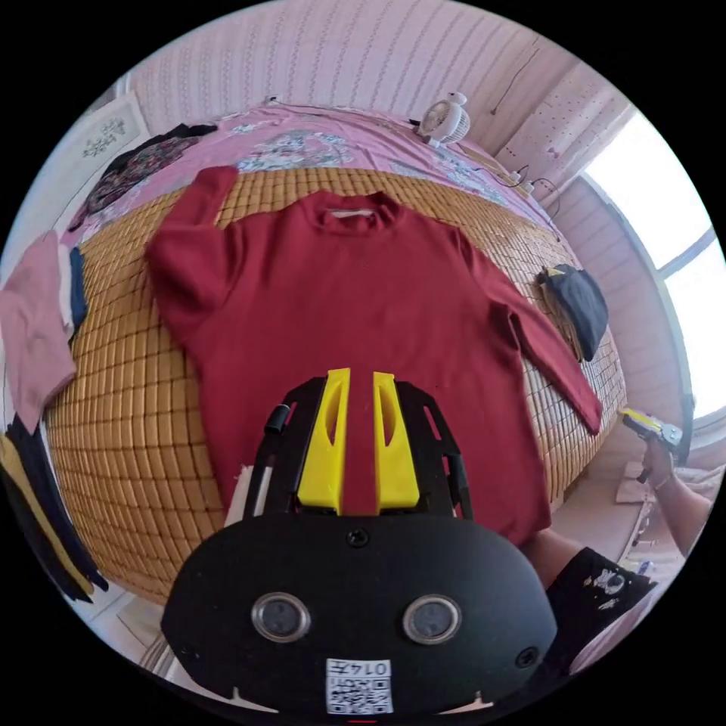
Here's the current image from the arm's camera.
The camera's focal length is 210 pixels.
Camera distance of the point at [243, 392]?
270 millimeters

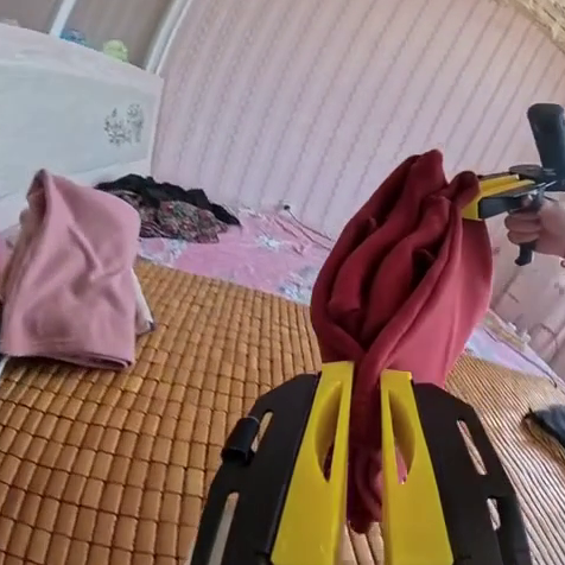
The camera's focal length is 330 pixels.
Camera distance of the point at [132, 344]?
675 millimeters

